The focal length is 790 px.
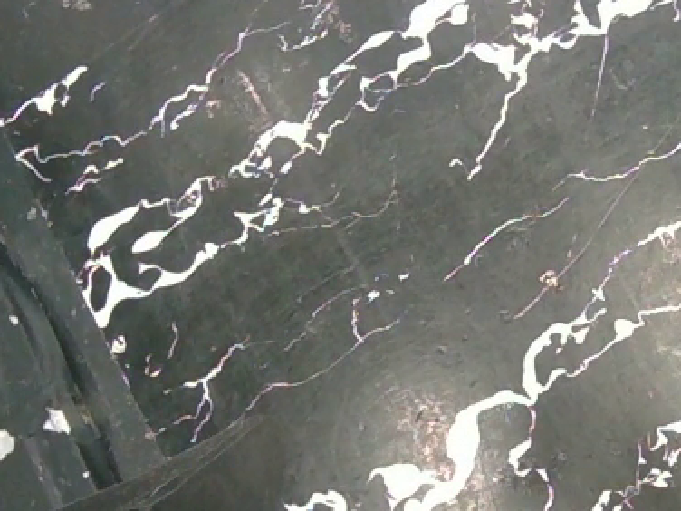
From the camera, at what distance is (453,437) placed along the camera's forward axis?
0.914 feet

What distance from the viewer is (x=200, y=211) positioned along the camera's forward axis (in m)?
0.332

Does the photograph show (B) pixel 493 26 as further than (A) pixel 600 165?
Yes

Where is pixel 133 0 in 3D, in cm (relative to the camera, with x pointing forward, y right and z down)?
(36.0, -8.2, -10.4)

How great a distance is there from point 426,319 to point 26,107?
197 mm

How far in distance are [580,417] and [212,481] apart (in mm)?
175

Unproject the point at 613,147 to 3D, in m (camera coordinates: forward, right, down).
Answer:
(0.276, 0.098, -0.040)

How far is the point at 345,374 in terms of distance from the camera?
0.298m

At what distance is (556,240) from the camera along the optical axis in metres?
0.278

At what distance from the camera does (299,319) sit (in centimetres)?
30.8

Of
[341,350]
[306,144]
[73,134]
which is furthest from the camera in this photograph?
[73,134]

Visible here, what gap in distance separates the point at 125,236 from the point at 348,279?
0.316 feet

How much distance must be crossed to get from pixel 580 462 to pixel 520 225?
0.088 metres

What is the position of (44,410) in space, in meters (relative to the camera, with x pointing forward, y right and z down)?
(0.345, -0.117, 0.064)

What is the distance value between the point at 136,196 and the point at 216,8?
0.083m

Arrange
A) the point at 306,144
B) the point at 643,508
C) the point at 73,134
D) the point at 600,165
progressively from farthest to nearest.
the point at 73,134 > the point at 306,144 > the point at 600,165 > the point at 643,508

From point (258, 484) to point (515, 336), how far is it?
0.157 m

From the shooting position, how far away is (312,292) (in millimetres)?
308

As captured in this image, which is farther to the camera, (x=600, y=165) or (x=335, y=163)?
(x=335, y=163)

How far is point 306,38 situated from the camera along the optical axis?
328mm

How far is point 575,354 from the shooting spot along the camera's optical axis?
0.268 meters

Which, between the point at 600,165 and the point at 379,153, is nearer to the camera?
the point at 600,165

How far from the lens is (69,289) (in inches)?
13.73
